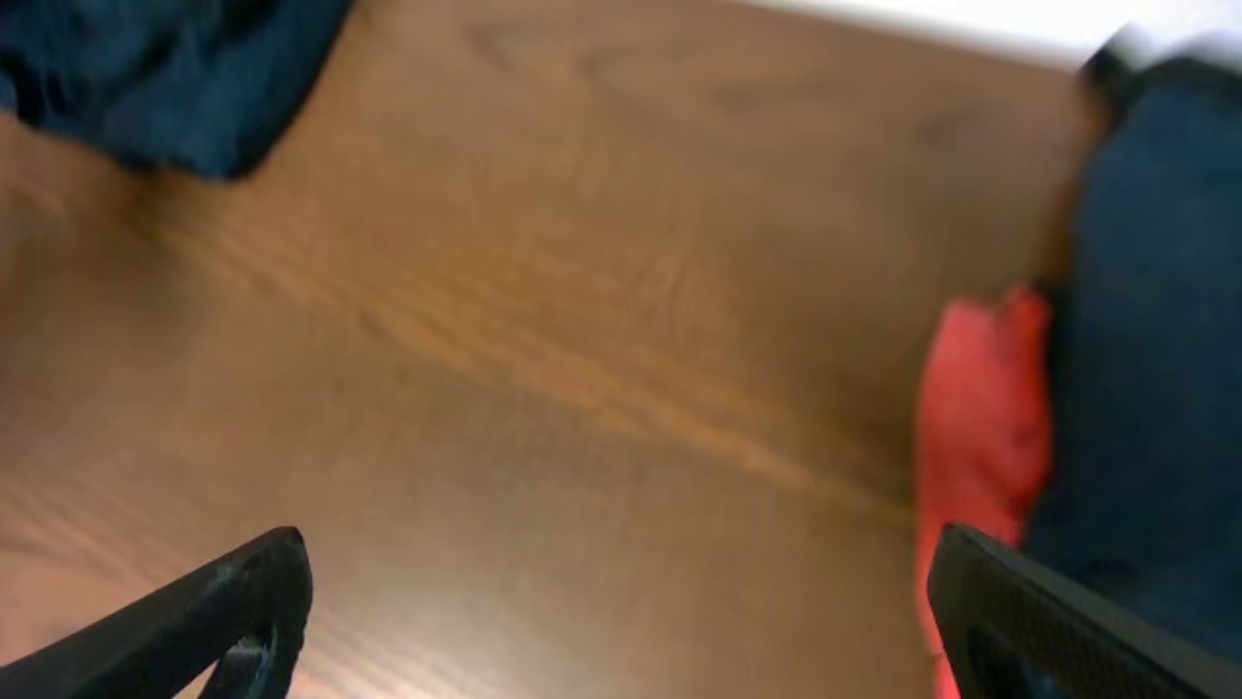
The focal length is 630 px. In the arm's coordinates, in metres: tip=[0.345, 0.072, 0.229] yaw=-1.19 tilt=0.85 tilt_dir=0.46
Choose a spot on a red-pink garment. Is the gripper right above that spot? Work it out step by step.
Red-pink garment: pixel (984, 420)
Where the gripper would land: (661, 610)
Gap right in the picture ≈ 0.172 m
Gap up in the picture ≈ 0.091 m
Picture right, in the arm's axes = (cos(yaw), sin(yaw)) = (cos(-1.19), sin(-1.19)) = (0.372, -0.928)
Picture up, in the arm's axes = (-sin(yaw), cos(yaw)) = (0.928, 0.372)
Move = gap right × picture right + gap up × picture up = 0.172 × (0.372, -0.928) + 0.091 × (0.928, 0.372) = (0.148, -0.126) m
Target = tip + move = (0.345, 0.072) + (0.148, -0.126) = (0.493, -0.054) m
Length of the move = √(0.148² + (-0.126)²) = 0.194 m
Lined up (within 0.02 m)? 0.194 ≥ 0.02, so no
